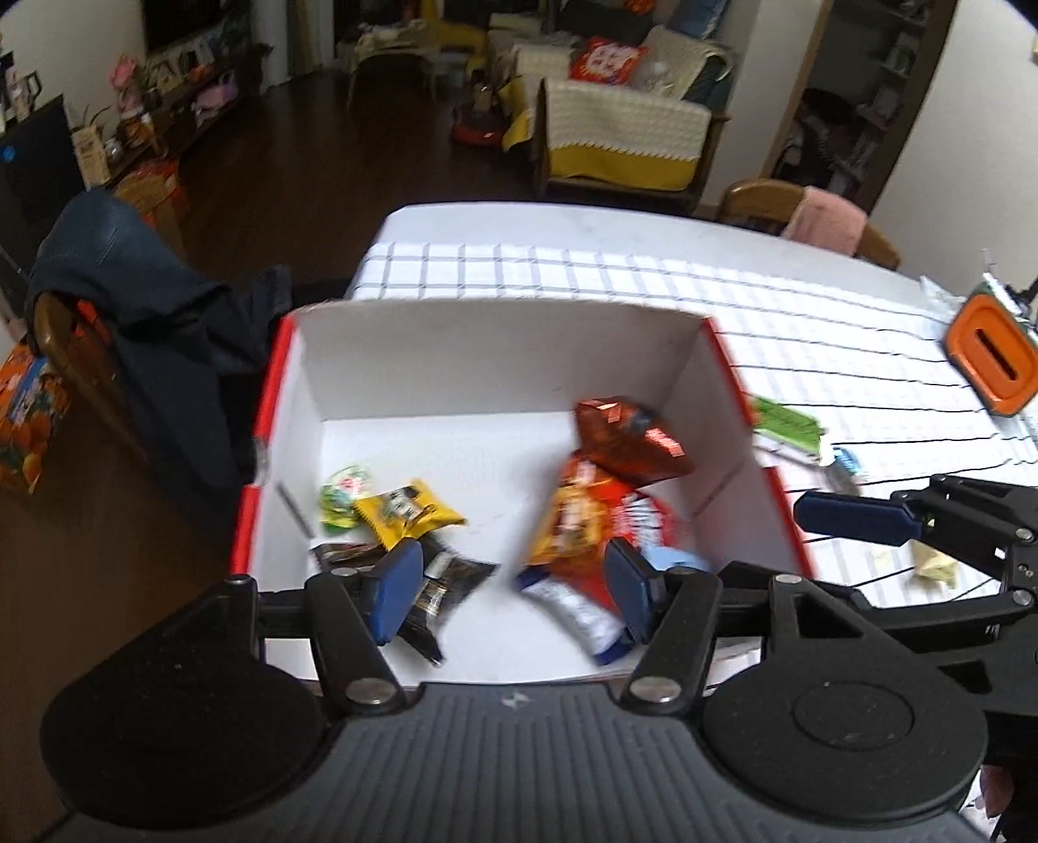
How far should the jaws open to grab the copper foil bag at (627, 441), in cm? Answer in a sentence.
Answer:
In reality, the copper foil bag at (627, 441) is 4.9 cm wide.
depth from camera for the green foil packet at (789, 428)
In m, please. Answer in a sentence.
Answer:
Looking through the camera, the green foil packet at (789, 428) is about 0.379 m away.
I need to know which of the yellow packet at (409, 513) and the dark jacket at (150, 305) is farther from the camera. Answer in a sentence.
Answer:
Given the yellow packet at (409, 513) and the dark jacket at (150, 305), the farther one from the lens is the dark jacket.
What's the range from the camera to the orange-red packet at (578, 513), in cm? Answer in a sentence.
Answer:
Relative to the camera, the orange-red packet at (578, 513) sits at a depth of 27.0 cm.
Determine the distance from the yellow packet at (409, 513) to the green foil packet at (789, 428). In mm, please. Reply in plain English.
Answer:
Straight-line distance, the yellow packet at (409, 513) to the green foil packet at (789, 428): 323 mm.
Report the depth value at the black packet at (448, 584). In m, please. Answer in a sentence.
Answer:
The black packet at (448, 584) has a depth from the camera of 0.261 m.
